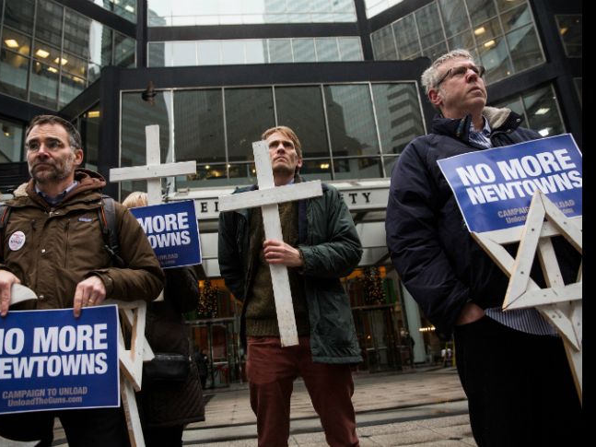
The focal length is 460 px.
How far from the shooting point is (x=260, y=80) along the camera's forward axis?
14385 mm

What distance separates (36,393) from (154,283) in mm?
646

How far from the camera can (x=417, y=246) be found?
6.35 feet

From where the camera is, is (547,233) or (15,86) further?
(15,86)

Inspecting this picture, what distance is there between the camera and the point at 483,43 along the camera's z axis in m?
18.5

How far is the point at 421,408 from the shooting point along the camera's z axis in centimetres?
602

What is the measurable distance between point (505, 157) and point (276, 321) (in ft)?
4.77

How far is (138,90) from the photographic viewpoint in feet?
45.1

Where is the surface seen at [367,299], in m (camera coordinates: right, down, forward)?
(2.67, 2.92, 17.80)

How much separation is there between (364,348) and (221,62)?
12.6 metres

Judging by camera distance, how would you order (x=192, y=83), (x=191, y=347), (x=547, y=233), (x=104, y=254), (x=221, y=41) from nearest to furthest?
1. (x=547, y=233)
2. (x=104, y=254)
3. (x=191, y=347)
4. (x=192, y=83)
5. (x=221, y=41)

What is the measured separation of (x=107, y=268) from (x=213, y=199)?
9585mm

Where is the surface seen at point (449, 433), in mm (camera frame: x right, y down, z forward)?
(1293, 1789, 3942)

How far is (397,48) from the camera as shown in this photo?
20325 mm

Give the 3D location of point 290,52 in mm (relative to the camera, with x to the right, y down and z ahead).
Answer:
(-316, -7257, 19405)

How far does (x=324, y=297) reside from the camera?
260 centimetres

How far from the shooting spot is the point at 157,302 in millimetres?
2754

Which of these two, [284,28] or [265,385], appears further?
[284,28]

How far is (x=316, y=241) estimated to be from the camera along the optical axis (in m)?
2.77

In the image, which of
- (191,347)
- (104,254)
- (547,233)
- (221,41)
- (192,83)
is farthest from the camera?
(221,41)

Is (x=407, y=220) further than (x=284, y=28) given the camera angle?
No

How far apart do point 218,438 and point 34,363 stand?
3507mm

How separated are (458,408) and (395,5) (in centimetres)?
1939
